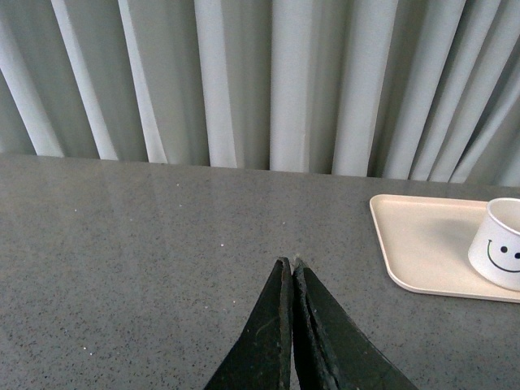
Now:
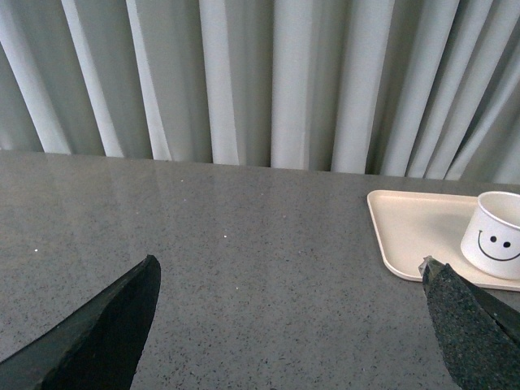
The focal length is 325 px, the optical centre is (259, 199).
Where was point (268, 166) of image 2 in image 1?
[267, 168]
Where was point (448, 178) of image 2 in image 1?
[453, 181]
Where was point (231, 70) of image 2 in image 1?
[227, 70]
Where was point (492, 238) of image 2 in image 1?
[503, 248]
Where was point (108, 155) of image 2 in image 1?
[102, 158]
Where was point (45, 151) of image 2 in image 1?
[38, 154]
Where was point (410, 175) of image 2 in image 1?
[414, 178]
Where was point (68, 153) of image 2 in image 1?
[61, 156]
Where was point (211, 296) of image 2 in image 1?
[207, 311]
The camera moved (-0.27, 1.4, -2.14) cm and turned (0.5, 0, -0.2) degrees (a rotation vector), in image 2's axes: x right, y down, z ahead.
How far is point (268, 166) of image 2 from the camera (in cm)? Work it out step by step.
Same point in image 1: (267, 168)
Lens distortion: small
Corrected for the turn = (267, 168) rotated by (-0.5, 0, 0.2) degrees = (267, 171)
Parallax in y = 171 - 166 = 5 px, too small to triangulate
Depth: about 74.5 cm
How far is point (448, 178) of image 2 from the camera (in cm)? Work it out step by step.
Same point in image 1: (453, 181)
Lens distortion: small
Corrected for the turn = (453, 181) rotated by (-0.5, 0, 0.2) degrees = (453, 185)
Parallax in y = 185 - 178 = 7 px, too small to triangulate
Depth: about 67.7 cm
